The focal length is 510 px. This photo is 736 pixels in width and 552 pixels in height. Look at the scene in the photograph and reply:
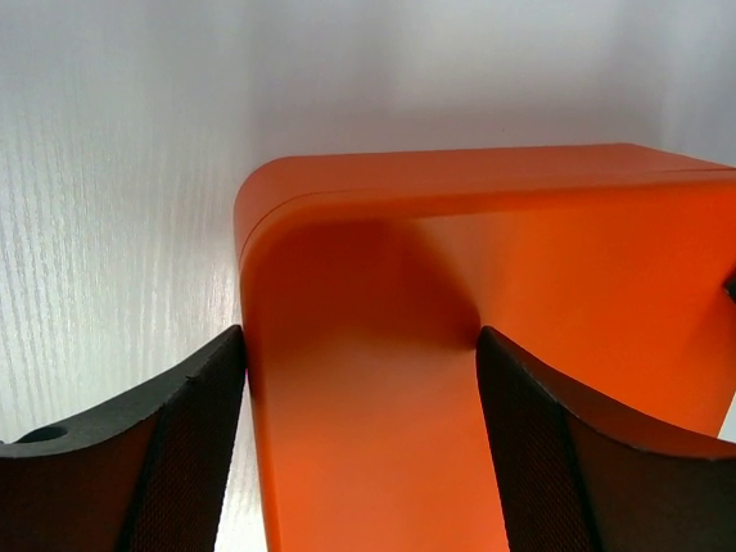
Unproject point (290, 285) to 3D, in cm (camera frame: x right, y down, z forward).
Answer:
(-1.9, 0.2, 12.5)

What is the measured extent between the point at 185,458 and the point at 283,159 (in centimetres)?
10.6

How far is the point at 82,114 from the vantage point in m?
0.152

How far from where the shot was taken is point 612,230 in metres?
0.143

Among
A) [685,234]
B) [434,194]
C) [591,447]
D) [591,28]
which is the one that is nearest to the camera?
[591,447]

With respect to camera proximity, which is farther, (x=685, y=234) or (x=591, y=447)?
(x=685, y=234)

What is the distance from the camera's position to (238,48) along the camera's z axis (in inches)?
6.10

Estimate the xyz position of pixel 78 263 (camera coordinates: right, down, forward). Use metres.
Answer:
(-0.097, -0.004, 0.169)

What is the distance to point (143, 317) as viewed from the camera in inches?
7.21

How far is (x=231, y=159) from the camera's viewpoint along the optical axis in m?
0.168

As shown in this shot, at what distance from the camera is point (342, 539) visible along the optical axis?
0.525 ft

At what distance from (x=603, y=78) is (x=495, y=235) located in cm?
10.2

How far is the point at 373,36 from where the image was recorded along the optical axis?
0.536ft

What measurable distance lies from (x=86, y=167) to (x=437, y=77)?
4.67 inches

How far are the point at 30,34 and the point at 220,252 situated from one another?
8.3 cm

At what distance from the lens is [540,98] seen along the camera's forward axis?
18.7 centimetres

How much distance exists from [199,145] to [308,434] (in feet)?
0.320

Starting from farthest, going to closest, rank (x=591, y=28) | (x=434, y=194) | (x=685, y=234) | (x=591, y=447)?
(x=591, y=28), (x=685, y=234), (x=434, y=194), (x=591, y=447)

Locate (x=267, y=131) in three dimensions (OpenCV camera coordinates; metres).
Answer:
(-0.033, -0.048, 0.167)

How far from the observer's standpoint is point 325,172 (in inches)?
5.91

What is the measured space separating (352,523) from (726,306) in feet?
0.468

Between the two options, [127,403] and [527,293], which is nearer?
[127,403]

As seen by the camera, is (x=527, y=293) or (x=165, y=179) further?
(x=165, y=179)
